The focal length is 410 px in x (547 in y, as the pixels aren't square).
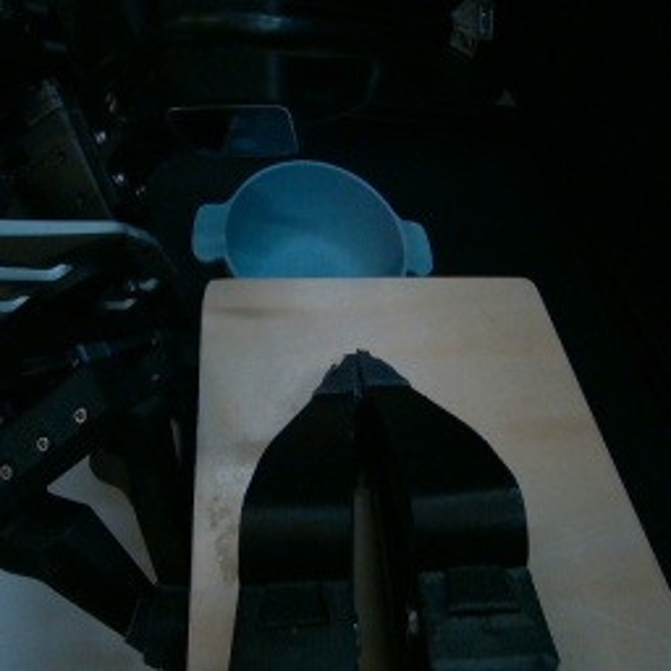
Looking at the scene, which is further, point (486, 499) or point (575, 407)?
point (575, 407)

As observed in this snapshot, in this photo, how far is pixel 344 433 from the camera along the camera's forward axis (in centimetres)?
9.4

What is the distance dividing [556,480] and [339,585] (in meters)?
0.11

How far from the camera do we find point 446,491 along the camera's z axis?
75 mm

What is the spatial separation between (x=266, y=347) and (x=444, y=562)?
0.10m

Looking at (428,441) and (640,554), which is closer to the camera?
(428,441)

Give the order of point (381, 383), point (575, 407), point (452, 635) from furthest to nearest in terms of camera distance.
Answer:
point (575, 407) → point (381, 383) → point (452, 635)

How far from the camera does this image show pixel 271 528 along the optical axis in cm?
7.2

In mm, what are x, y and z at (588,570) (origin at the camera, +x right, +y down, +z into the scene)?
(82, 57, 131)

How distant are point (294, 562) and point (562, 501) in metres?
0.11

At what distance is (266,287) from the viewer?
0.17 m

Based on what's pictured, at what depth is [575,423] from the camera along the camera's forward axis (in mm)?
156

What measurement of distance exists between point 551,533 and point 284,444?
10.0 cm

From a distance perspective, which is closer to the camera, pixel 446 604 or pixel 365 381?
pixel 446 604

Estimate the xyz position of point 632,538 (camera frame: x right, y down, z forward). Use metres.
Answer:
(0.101, 0.052, 0.138)

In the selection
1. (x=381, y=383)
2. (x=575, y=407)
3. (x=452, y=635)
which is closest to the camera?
(x=452, y=635)

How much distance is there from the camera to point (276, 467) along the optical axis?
0.08 meters

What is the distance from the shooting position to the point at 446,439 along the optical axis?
0.291 ft

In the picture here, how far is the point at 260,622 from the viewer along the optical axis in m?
0.07

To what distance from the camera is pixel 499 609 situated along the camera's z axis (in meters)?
0.07

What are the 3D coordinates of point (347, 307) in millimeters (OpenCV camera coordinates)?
(5, -8, 167)

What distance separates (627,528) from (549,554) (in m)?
0.03

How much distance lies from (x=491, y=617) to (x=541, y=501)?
85 mm
